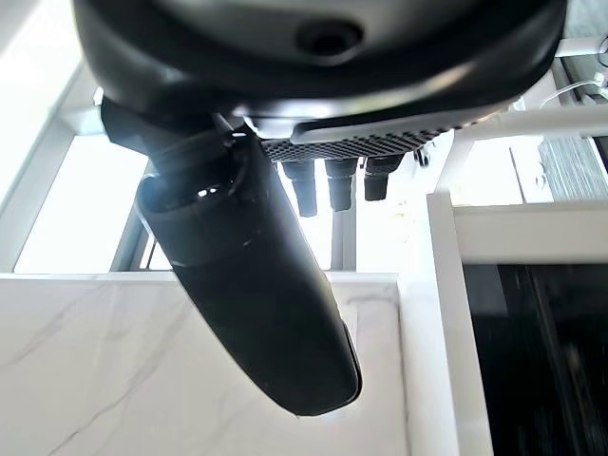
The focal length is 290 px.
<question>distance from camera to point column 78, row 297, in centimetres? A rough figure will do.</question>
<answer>107 centimetres</answer>
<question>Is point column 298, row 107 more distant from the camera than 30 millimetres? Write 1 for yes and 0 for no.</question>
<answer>1</answer>
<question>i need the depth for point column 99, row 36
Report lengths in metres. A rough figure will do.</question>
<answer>0.04 metres</answer>
